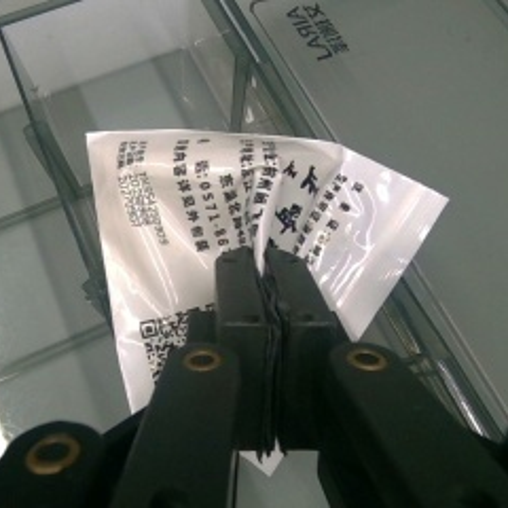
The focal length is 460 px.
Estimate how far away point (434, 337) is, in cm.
10.7
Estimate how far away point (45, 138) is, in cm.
16.8
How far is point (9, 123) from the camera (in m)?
0.171
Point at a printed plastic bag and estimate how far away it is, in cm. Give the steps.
Position in the image: (202, 193)
Edge pixels: (106, 272), (430, 226)
Size in the image = √((430 - 106)² + (272 - 226)²) = 327 px
Physical size ≈ 6.5 cm
Distance = focal length × physical size / size in the image = 460 × 6.5 / 327 = 9.1 cm
